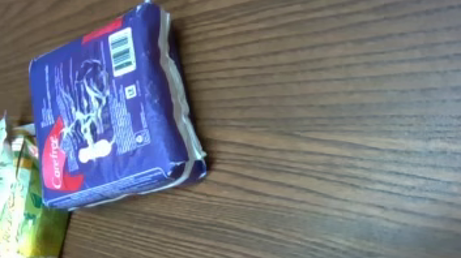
Prompt: Work out how far the purple packet is from the camera's viewpoint.
Options: 63.2 cm | 29.4 cm
Response: 29.4 cm

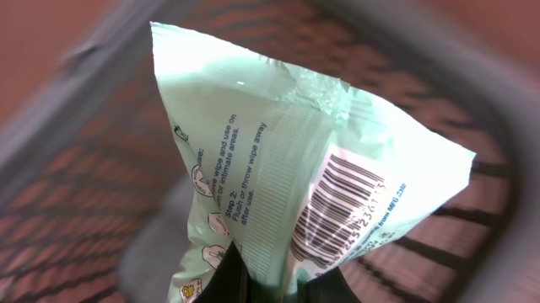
Prompt: Work out how far the teal packet is from the camera's viewpoint.
Options: 6.6 cm | 3.2 cm
Response: 6.6 cm

